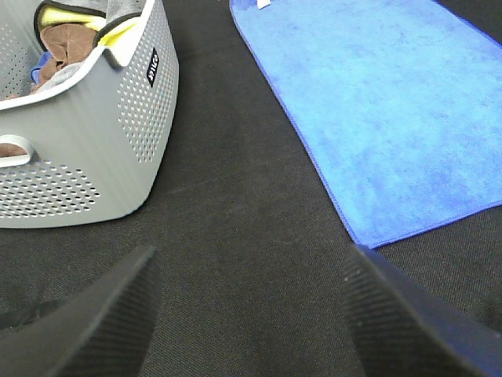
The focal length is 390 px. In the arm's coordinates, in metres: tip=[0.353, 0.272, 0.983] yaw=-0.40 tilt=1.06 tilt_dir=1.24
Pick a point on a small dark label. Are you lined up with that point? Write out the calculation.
Small dark label: pixel (154, 62)
Spot straight below the gripper: below the picture
Gap right in the picture ≈ -0.135 m
Gap up in the picture ≈ 0.357 m
Picture right, in the arm's axes = (cos(yaw), sin(yaw)) = (cos(-0.40), sin(-0.40)) = (0.921, -0.389)
Picture up, in the arm's axes = (-sin(yaw), cos(yaw)) = (0.389, 0.921)
Move = gap right × picture right + gap up × picture up = -0.135 × (0.921, -0.389) + 0.357 × (0.389, 0.921) = (0.015, 0.381) m
New position = tip + move = (0.353, 0.272) + (0.015, 0.381) = (0.368, 0.653) m
Distance to move = √(0.015² + 0.381²) = 0.381 m
Lined up (within 0.02 m)? 0.381 ≥ 0.02, so no
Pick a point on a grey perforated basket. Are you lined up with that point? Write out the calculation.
Grey perforated basket: pixel (92, 133)
Spot straight below the gripper: below the picture
Gap right in the picture ≈ -0.154 m
Gap up in the picture ≈ 0.199 m
Picture right, in the arm's axes = (cos(yaw), sin(yaw)) = (cos(-0.40), sin(-0.40)) = (0.921, -0.389)
Picture up, in the arm's axes = (-sin(yaw), cos(yaw)) = (0.389, 0.921)
Move = gap right × picture right + gap up × picture up = -0.154 × (0.921, -0.389) + 0.199 × (0.389, 0.921) = (-0.064, 0.243) m
New position = tip + move = (0.353, 0.272) + (-0.064, 0.243) = (0.289, 0.515) m
Distance to move = √((-0.064)² + 0.243²) = 0.251 m
Lined up (within 0.02 m)? 0.251 ≥ 0.02, so no
